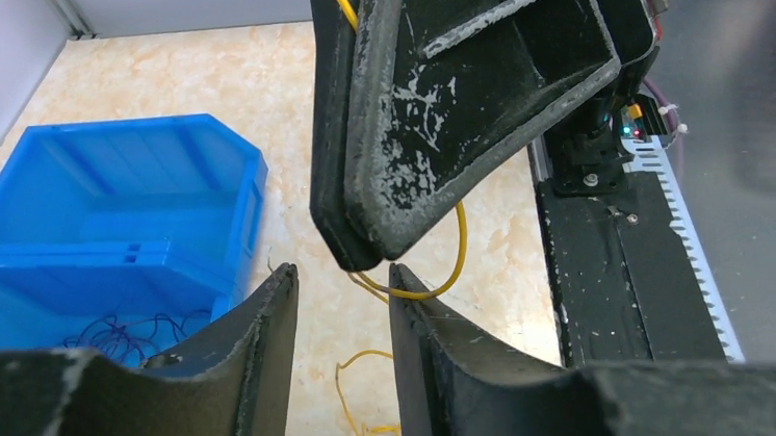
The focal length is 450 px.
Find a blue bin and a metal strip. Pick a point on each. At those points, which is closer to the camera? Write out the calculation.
Blue bin: at (54, 279), depth ~ 38.5 cm
Metal strip: at (651, 160), depth ~ 45.9 cm
Depths: 38.5 < 45.9
Closer: blue bin
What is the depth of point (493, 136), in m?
0.08
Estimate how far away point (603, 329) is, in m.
0.38
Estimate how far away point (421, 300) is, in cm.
10.8
